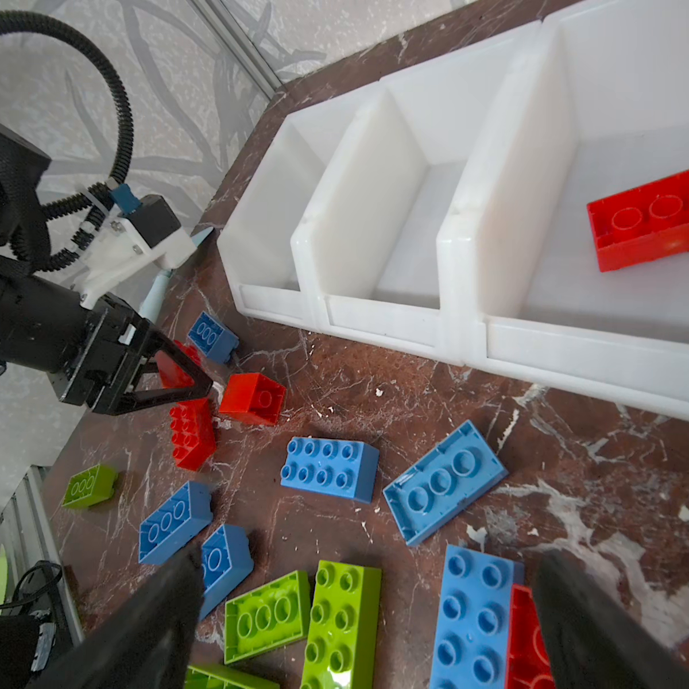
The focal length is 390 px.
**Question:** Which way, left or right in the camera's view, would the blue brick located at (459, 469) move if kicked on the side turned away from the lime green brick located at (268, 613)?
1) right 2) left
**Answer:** 2

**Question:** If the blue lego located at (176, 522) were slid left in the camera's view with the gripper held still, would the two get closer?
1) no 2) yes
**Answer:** 1

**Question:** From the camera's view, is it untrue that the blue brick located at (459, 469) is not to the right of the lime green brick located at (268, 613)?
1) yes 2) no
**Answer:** 1

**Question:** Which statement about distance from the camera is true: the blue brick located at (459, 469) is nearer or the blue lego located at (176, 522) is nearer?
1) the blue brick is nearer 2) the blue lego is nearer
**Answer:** 1

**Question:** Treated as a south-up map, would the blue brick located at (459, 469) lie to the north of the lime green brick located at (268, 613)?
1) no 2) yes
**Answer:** 1

